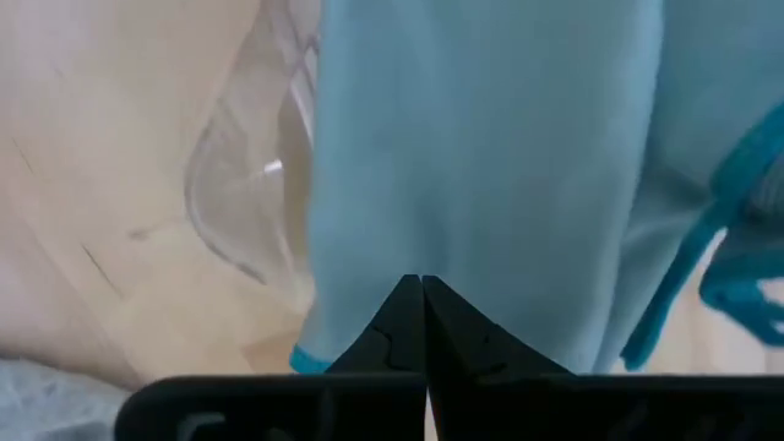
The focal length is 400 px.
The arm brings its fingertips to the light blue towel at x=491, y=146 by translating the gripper 2.2 cm right, 3.4 cm up and 3.0 cm forward.
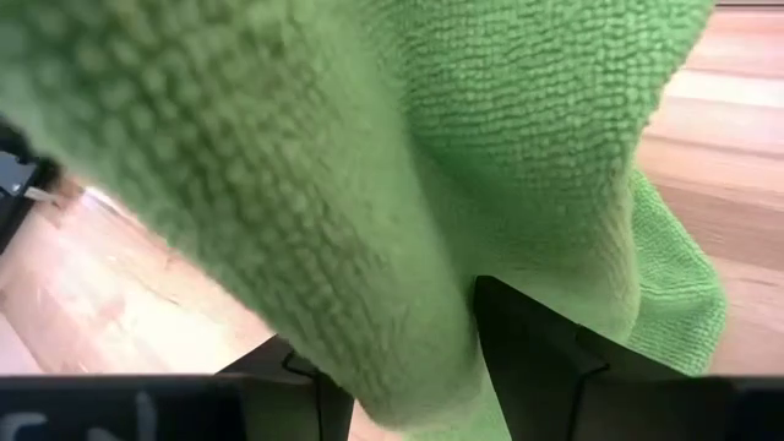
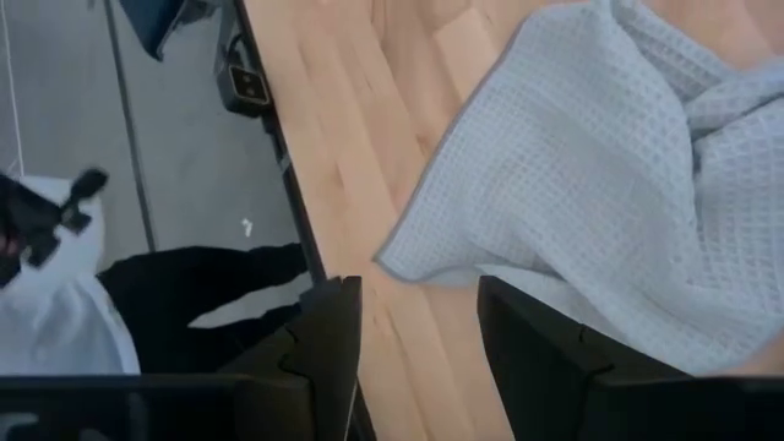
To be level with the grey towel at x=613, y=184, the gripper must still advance 15.3 cm.
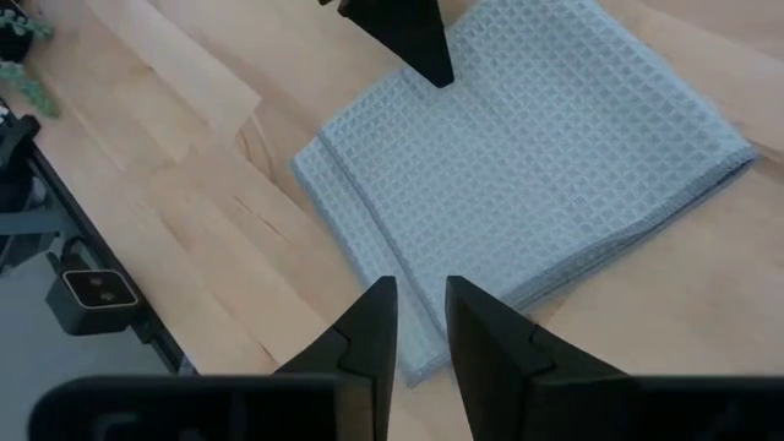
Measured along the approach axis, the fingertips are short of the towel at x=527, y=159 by 14.0 cm.
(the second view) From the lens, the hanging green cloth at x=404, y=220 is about 7.7 cm away.
